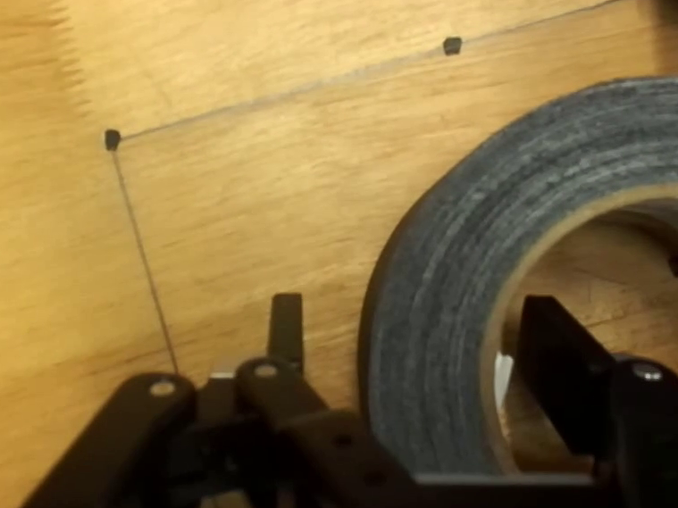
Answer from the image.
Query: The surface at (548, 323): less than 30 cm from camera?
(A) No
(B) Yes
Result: (B)
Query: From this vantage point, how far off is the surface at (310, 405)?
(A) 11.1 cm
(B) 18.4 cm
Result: (A)
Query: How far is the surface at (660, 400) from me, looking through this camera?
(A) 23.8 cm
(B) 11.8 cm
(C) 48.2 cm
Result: (B)
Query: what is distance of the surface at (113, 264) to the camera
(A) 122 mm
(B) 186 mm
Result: (B)
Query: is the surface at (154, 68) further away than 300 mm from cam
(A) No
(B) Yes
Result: (A)
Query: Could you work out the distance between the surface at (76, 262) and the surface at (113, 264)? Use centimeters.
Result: 1.1 cm.
